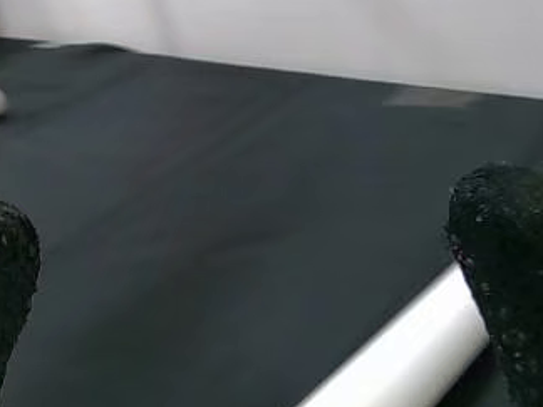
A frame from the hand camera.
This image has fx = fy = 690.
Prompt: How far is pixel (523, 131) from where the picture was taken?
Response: 43.8 cm

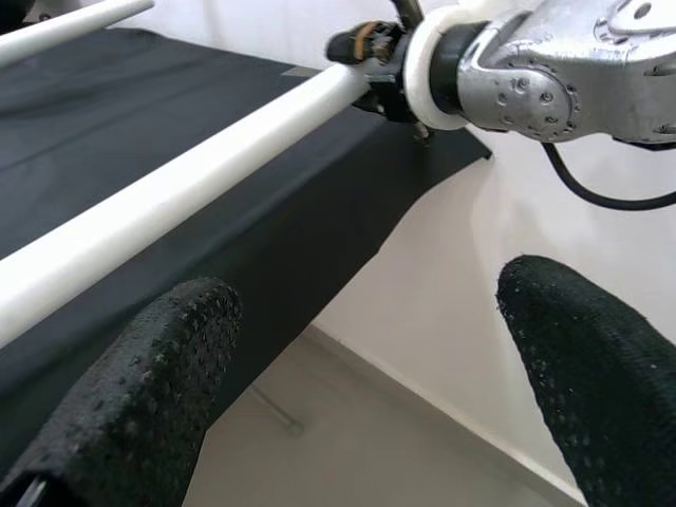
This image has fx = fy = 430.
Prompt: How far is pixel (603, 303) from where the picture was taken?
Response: 7.4 cm

